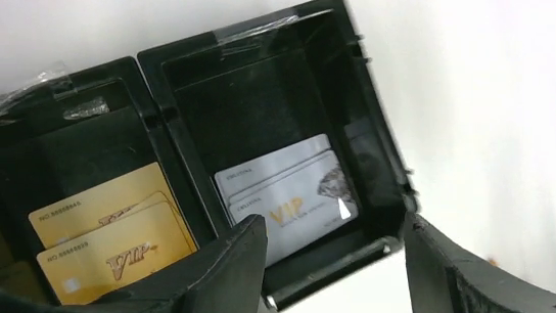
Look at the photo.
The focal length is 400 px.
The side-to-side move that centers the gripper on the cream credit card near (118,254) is six inches left.
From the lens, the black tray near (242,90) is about eleven inches away.
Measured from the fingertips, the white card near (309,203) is six inches away.
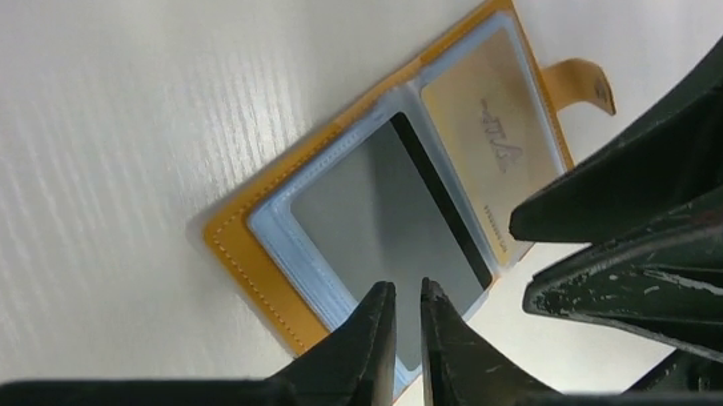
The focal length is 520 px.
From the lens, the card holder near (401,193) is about eight inches away.
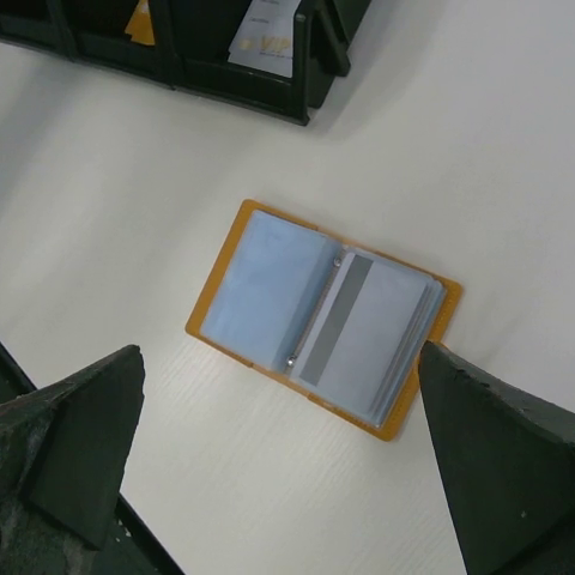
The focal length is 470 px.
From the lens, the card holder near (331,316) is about twelve inches away.
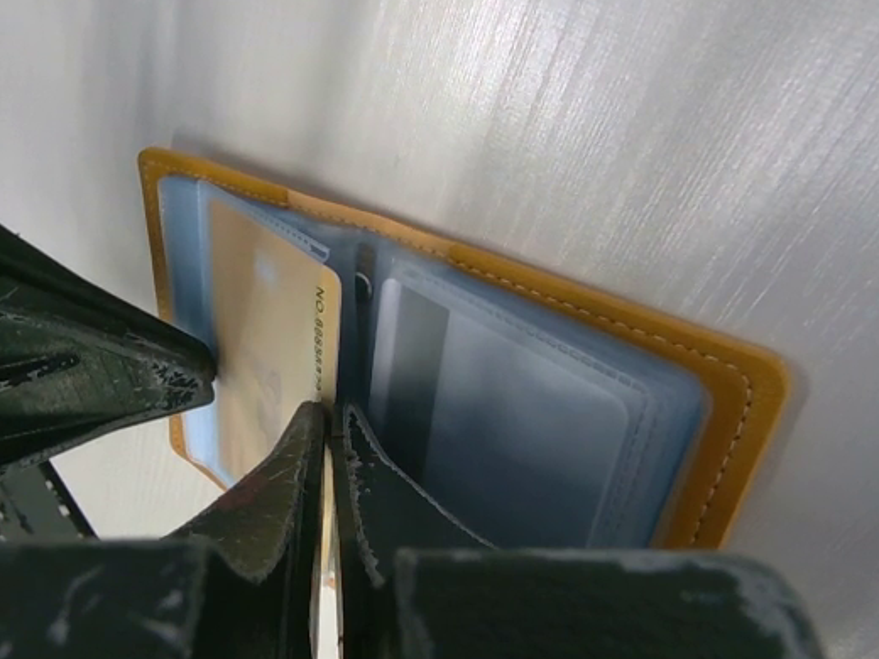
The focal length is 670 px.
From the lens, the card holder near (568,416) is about four inches away.
